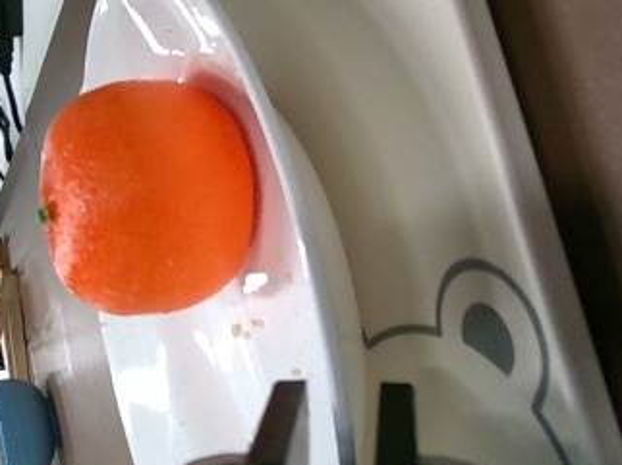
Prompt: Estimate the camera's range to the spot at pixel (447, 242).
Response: Depth: 169 millimetres.

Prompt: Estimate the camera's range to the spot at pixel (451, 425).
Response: Depth: 181 millimetres.

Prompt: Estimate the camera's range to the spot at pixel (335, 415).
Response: Depth: 144 millimetres.

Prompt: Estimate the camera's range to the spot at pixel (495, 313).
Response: Depth: 158 millimetres.

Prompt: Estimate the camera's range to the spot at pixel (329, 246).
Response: Depth: 177 millimetres.

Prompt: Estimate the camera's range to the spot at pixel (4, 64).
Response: Depth: 748 millimetres.

